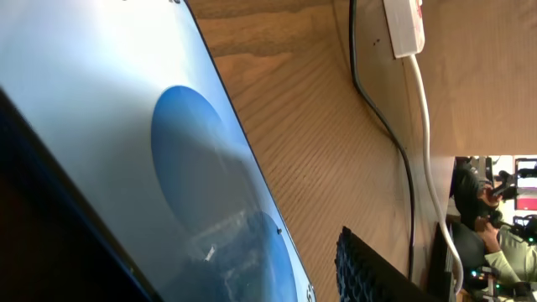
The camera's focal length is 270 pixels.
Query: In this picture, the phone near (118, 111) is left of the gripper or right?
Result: That's left.
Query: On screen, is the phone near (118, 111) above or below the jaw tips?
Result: The phone near (118, 111) appears above the jaw tips in the photo.
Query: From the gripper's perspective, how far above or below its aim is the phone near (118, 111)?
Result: Moving 4.9 cm up aligns it.
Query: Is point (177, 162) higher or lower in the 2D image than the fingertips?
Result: In the 2D image, point (177, 162) appears higher than the fingertips.
